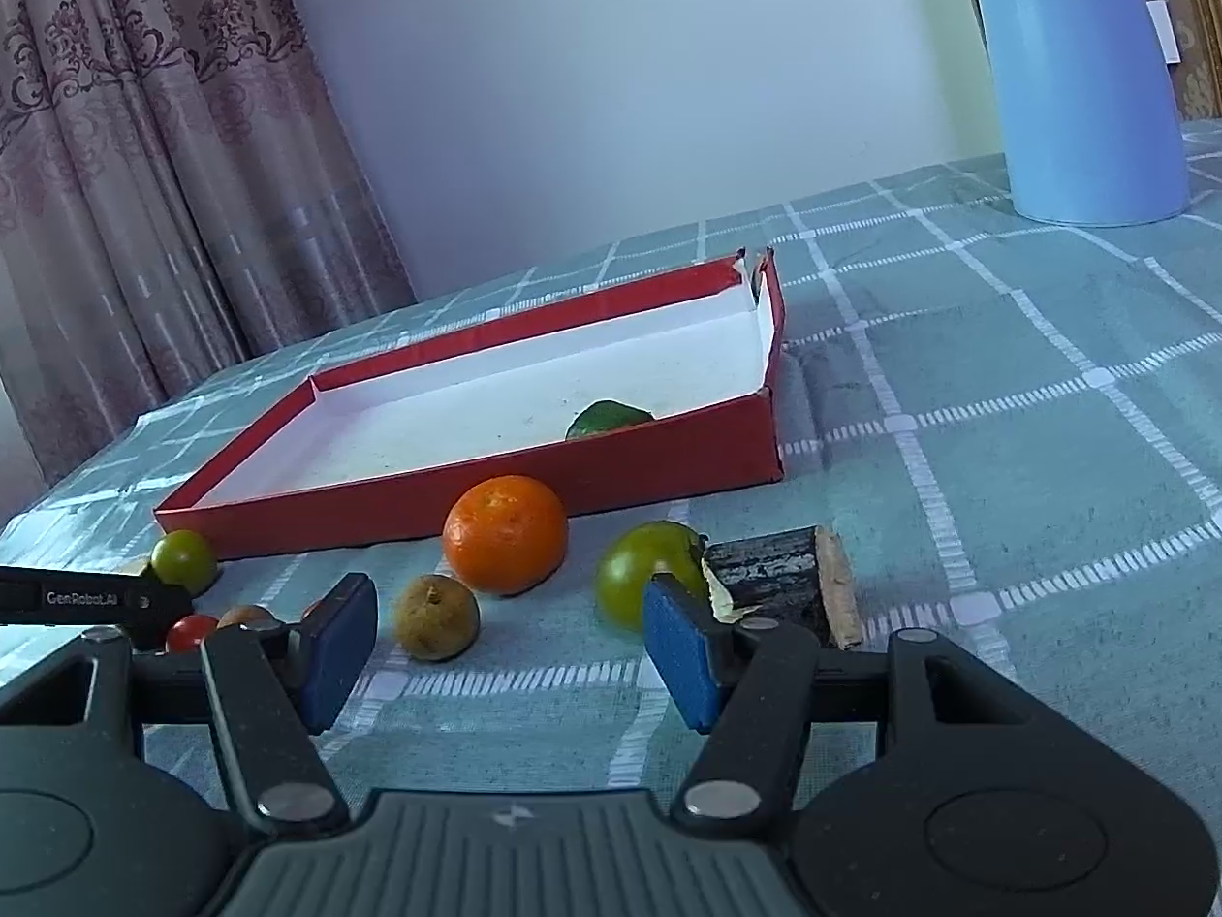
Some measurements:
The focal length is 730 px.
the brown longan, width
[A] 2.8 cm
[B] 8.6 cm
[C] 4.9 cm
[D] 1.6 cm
[A]
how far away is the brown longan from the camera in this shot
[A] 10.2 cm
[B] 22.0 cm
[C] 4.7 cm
[B]
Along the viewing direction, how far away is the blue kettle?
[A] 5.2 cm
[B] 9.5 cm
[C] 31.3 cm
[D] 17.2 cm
[C]
